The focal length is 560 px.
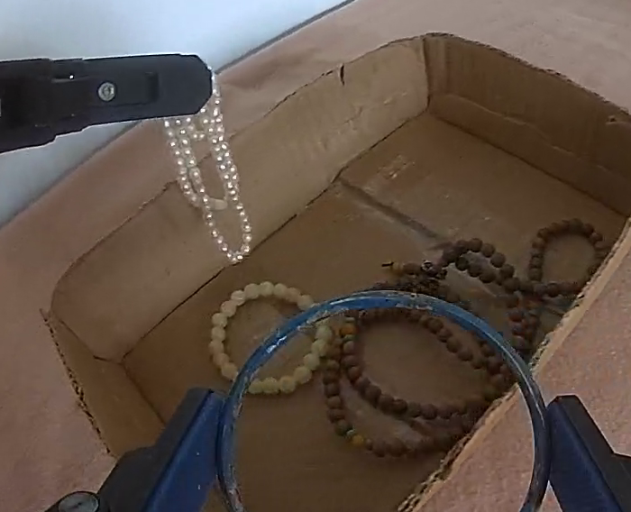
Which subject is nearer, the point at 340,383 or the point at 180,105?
the point at 180,105

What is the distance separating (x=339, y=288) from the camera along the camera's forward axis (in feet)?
0.898

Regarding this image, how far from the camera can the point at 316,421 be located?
9.09 inches

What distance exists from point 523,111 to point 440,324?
0.133m

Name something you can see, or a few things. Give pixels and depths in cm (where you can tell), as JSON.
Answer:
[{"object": "box", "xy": [554, 131], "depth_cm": 27.5}, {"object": "blue bangle", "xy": [541, 437]}, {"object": "pearl necklace", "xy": [212, 185]}]

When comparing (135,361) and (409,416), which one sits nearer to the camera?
(409,416)

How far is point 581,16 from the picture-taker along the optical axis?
1.342 ft

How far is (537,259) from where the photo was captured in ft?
0.829

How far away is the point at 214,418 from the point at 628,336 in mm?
203

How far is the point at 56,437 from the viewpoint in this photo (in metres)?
0.257

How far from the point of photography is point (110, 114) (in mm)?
146

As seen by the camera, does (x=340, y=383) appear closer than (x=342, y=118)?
Yes

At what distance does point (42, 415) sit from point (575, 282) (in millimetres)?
283

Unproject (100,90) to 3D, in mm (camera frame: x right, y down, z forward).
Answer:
(-60, -45, 140)

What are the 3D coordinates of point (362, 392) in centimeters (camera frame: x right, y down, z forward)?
(2.0, 5.9, 23.4)

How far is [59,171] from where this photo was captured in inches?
16.10

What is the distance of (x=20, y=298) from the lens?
1.061 feet

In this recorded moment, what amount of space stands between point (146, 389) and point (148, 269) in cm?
5.9
